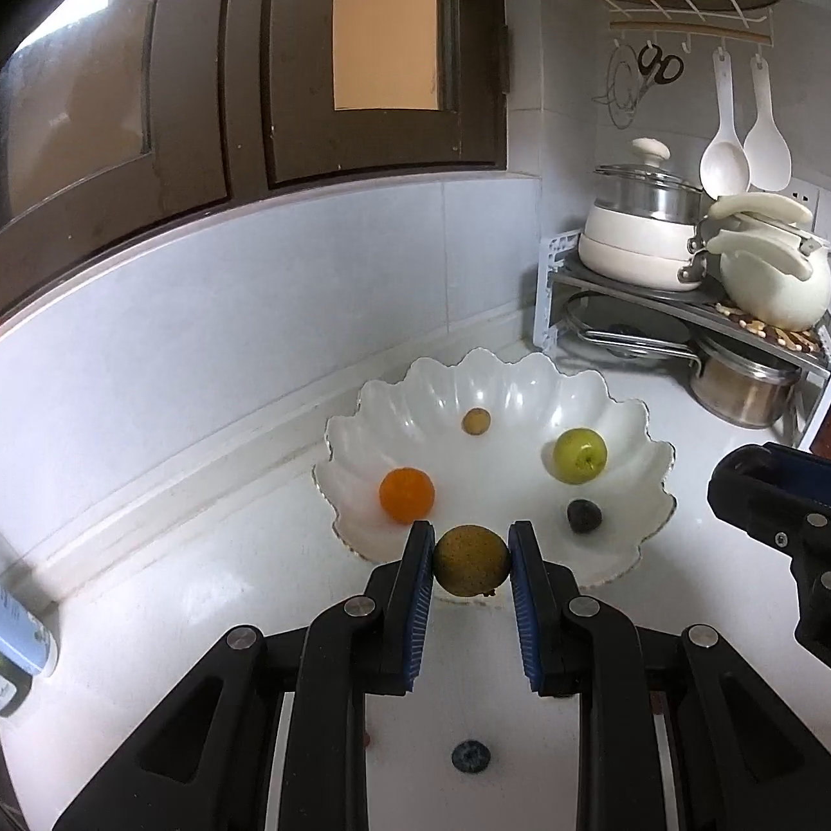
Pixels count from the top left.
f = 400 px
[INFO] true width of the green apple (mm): 47
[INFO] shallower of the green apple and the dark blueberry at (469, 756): dark blueberry
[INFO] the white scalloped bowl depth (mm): 353
